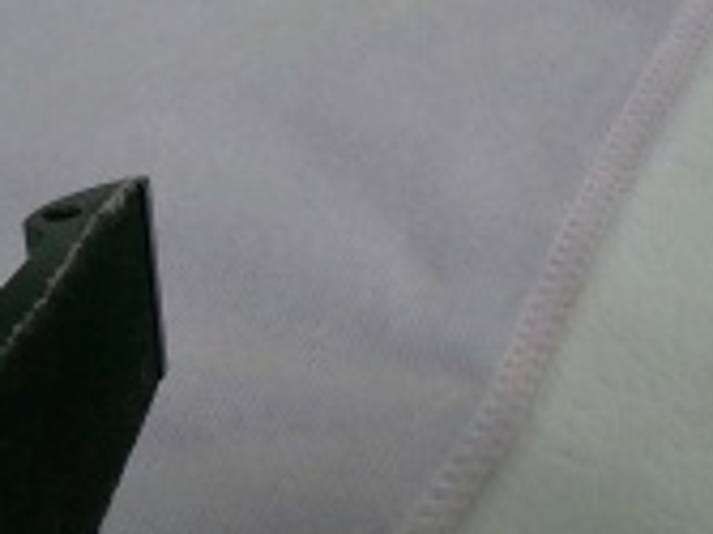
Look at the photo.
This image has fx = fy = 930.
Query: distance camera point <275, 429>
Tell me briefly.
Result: The distance from the camera to point <275, 429> is 0.145 m.
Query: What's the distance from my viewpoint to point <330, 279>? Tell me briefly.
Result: Point <330, 279> lies at roughly 0.158 m from the camera.
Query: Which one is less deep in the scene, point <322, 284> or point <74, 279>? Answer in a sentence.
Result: When point <322, 284> and point <74, 279> are compared by distance to the camera, the closer is point <74, 279>.
